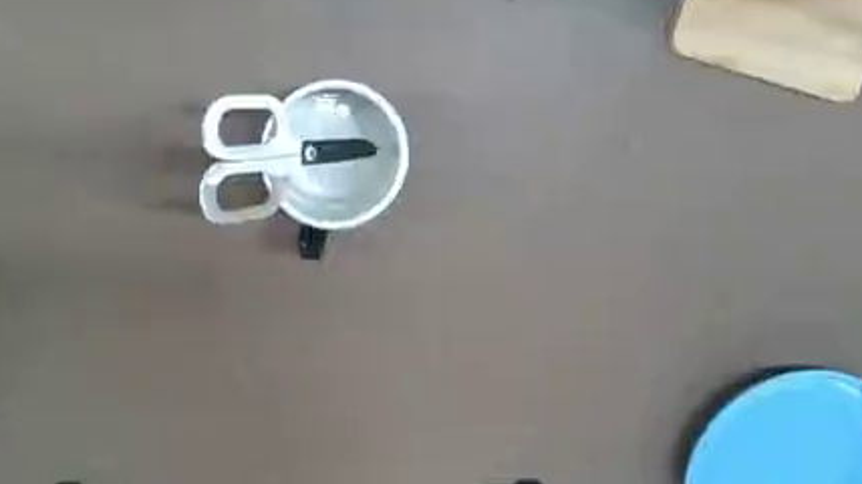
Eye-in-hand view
How wide is the white mug, so I know how far to open the claw?
[1] 1.8 inches
[2] 7.3 inches
[3] 14.6 inches
[4] 3.6 inches
Answer: [4]
